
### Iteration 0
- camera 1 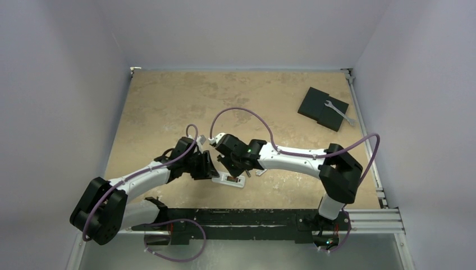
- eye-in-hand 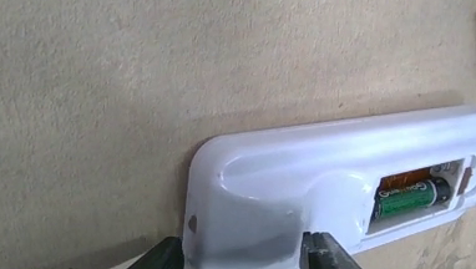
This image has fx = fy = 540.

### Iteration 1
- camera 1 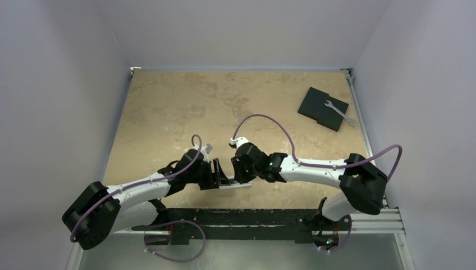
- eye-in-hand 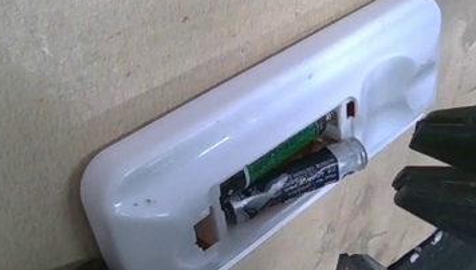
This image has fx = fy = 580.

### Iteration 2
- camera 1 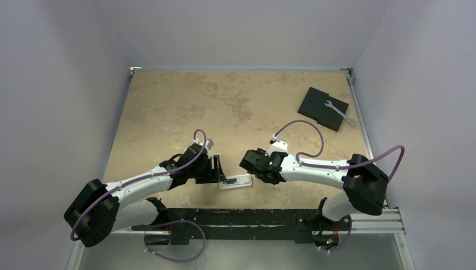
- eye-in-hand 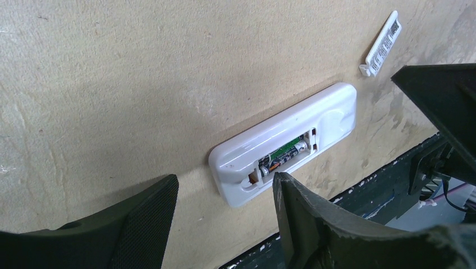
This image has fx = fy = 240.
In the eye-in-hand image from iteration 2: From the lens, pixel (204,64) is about 13.7 centimeters away.
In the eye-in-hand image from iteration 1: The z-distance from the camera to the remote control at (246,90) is 14.5 centimeters.
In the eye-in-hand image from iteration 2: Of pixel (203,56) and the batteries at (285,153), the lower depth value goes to pixel (203,56).
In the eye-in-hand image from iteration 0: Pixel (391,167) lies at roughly 17.0 centimeters from the camera.
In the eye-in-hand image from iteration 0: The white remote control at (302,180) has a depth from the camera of 15.0 centimeters.
